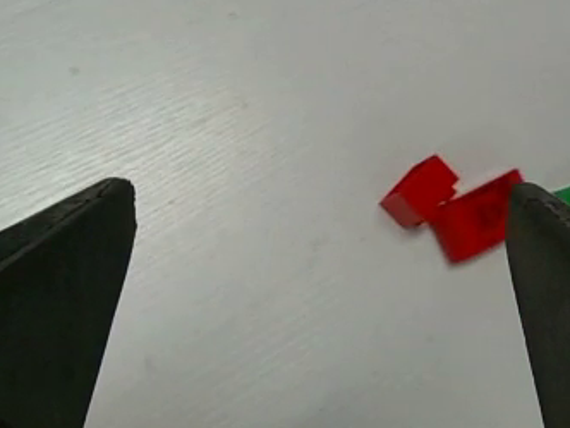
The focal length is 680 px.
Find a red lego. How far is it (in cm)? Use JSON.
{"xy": [412, 201], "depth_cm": 34.9}
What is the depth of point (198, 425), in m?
0.319
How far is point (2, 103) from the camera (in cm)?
33.4
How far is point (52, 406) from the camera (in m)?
0.110
